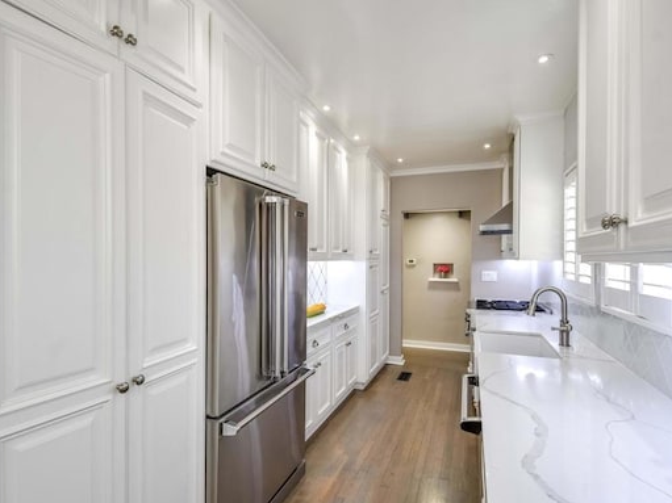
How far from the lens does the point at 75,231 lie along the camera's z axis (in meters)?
1.00

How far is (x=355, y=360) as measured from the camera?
3.58 meters

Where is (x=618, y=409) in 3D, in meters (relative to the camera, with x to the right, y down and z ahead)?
(0.90, 0.50, 1.06)

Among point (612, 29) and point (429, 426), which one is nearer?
point (612, 29)

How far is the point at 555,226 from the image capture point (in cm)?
265

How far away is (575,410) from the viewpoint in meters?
1.04

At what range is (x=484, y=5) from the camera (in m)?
1.54

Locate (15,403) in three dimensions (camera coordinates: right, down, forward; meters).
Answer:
(-0.78, 0.37, 0.87)

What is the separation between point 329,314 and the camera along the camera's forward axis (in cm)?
298

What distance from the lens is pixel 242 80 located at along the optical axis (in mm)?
1711

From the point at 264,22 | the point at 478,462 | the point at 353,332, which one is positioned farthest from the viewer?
the point at 353,332

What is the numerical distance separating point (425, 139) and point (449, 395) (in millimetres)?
2585

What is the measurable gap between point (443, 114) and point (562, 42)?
1.04m

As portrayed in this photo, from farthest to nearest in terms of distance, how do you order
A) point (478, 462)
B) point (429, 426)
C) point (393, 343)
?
point (393, 343) > point (429, 426) > point (478, 462)

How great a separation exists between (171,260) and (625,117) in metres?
1.45

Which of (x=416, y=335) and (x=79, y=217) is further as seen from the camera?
(x=416, y=335)

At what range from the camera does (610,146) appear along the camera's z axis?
0.92 metres

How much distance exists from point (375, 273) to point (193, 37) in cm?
293

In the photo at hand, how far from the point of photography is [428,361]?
15.3ft

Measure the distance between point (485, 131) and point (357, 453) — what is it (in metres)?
2.88

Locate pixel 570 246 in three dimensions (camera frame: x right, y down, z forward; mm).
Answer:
(1668, -35, 2419)

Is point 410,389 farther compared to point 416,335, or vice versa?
point 416,335

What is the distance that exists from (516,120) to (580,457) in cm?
266
